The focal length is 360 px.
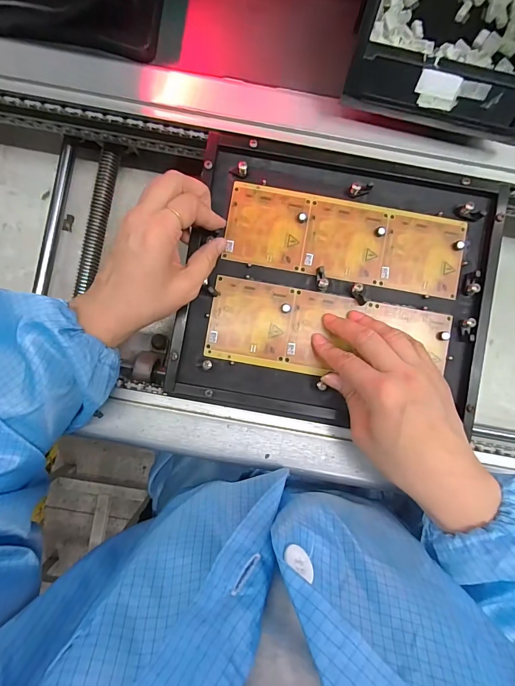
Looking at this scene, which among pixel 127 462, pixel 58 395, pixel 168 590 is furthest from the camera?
pixel 127 462

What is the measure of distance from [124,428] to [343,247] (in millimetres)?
250

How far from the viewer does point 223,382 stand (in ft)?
1.049

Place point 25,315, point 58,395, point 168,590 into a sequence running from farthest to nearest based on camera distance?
point 58,395, point 25,315, point 168,590

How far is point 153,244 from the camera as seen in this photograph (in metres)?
0.254

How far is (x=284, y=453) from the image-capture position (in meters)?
0.312

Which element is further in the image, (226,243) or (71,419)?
(226,243)

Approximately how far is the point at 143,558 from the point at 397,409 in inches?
7.37

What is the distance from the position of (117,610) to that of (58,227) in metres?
0.371

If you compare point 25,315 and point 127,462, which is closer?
point 25,315

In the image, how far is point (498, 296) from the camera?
43.7cm

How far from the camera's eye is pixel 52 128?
0.359 m

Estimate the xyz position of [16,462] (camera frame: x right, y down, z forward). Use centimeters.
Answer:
(-16.8, 8.3, 25.1)

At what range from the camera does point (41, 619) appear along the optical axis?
212 mm

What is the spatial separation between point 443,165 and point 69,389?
365 millimetres

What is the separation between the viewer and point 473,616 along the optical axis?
8.18 inches

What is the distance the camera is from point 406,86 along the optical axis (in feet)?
0.915

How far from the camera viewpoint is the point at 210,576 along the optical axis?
0.632 feet

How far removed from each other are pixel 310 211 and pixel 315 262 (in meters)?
0.046

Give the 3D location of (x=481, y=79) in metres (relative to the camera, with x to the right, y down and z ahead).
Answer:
(0.166, -0.195, 0.267)

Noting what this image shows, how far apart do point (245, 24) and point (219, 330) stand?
0.278m

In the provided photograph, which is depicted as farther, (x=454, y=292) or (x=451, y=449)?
(x=454, y=292)

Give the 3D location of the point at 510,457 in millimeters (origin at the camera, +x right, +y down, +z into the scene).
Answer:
(228, 104, 325)
